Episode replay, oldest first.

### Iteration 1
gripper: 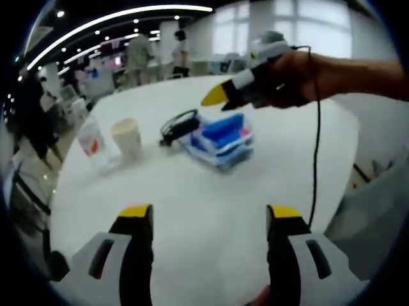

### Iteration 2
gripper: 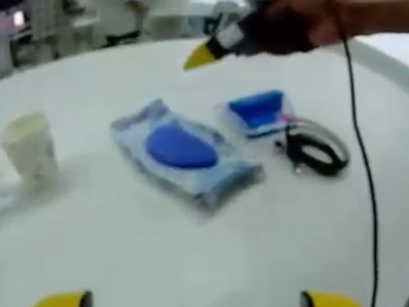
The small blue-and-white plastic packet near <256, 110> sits 413 millimetres from the camera.
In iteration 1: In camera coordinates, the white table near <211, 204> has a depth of 218 millimetres.
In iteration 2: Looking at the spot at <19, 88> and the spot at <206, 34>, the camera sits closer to the spot at <19, 88>.
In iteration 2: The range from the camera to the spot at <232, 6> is 2445 millimetres.
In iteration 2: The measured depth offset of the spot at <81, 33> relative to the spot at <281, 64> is 1424 millimetres.
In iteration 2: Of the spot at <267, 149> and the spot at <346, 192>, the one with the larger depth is the spot at <267, 149>.
